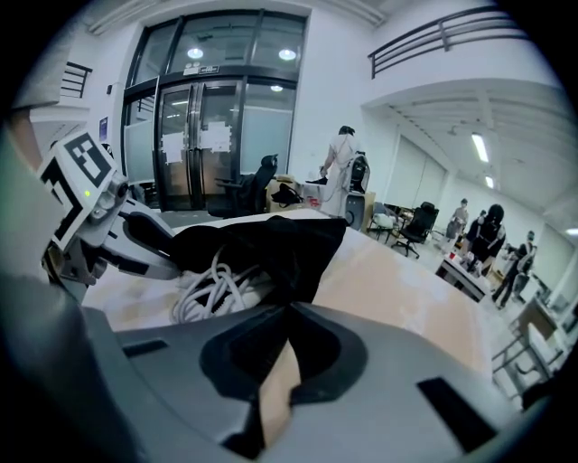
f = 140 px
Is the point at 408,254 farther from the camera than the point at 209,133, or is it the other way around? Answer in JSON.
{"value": "point at 408,254"}

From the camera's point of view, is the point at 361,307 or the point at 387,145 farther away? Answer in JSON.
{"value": "point at 387,145"}

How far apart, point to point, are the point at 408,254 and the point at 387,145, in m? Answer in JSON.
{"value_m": 2.38}

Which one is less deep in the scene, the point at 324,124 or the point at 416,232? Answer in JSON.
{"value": "point at 324,124"}

